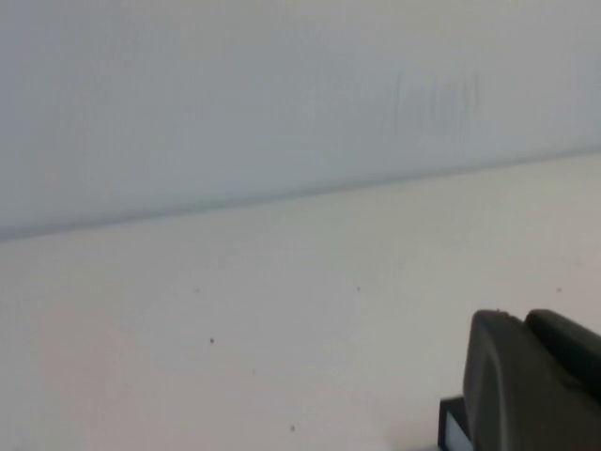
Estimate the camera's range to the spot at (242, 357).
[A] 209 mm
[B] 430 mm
B
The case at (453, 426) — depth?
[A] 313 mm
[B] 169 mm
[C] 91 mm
A
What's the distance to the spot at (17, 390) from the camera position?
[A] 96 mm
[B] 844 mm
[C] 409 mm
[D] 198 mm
C
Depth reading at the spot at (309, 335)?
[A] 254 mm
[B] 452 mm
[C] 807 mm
B
